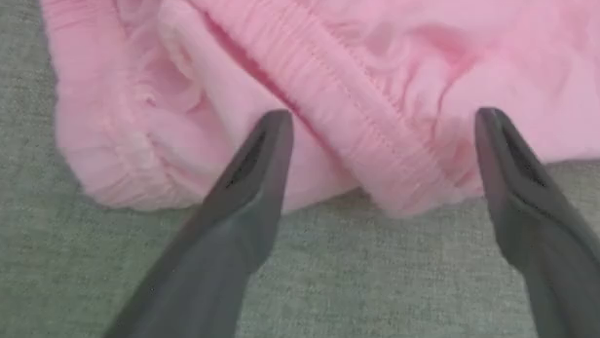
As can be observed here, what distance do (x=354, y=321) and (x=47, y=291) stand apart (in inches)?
3.01

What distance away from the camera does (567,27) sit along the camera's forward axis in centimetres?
15.7

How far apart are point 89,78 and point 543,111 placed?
0.132 metres

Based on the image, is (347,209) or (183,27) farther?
(347,209)

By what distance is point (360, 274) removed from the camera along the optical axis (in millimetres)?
144

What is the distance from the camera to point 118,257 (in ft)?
0.417

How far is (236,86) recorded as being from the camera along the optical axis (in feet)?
0.385

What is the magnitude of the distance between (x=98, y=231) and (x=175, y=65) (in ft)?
0.146

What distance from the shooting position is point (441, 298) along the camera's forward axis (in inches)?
5.88

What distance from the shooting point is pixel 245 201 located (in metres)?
0.087

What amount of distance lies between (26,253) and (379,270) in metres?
0.090

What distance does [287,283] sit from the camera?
138 mm

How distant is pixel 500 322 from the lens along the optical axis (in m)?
0.154

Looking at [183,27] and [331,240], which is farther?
[331,240]

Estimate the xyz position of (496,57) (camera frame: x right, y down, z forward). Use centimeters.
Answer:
(6.1, -3.4, 14.1)

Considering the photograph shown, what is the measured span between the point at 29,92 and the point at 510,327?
0.155 metres

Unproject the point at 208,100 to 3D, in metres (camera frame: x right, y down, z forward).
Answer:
(-0.023, -0.017, 0.122)

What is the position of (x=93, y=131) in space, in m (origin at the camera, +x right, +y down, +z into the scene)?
(-0.050, -0.010, 0.123)

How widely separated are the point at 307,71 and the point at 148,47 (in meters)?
0.046

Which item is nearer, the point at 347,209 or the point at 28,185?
the point at 28,185

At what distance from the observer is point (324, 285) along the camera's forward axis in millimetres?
140
